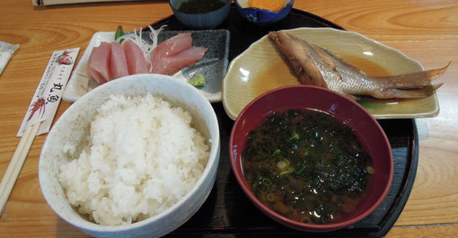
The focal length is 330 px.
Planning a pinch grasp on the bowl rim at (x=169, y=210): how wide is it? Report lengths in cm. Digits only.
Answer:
11.8
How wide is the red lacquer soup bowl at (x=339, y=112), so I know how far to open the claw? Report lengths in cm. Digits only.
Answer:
12.2
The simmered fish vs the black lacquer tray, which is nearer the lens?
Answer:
black lacquer tray
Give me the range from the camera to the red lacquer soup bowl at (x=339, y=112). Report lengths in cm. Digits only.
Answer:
25.3
